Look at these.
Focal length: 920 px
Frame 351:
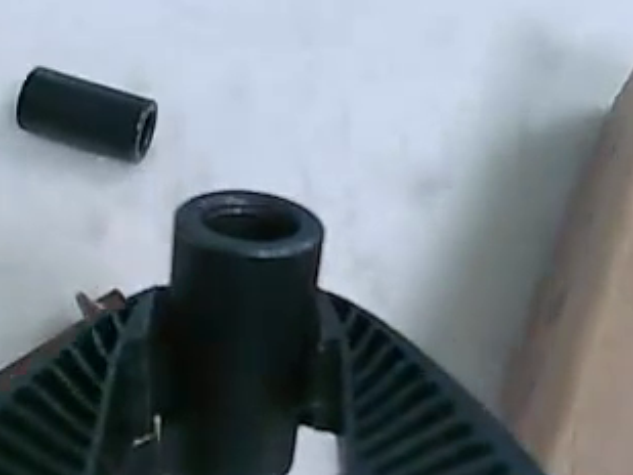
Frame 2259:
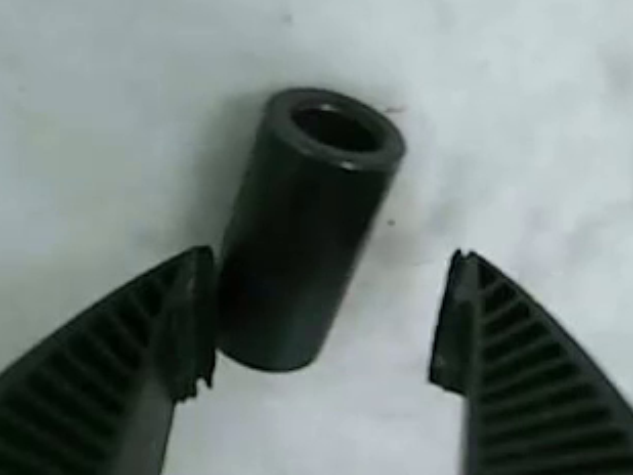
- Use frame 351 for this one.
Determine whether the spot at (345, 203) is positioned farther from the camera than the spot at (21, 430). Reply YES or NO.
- YES.
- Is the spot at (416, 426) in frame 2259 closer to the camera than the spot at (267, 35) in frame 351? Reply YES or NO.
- YES.
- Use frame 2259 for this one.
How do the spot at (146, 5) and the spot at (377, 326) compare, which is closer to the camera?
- The spot at (146, 5).
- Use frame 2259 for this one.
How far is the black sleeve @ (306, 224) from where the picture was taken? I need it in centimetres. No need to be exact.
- Approx. 12 centimeters.
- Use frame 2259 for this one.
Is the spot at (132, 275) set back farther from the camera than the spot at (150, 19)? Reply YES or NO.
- YES.
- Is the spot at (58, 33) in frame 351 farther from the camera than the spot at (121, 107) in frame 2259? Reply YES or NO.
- YES.
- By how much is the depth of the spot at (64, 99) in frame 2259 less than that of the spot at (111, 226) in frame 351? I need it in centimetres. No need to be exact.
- 12 centimeters.
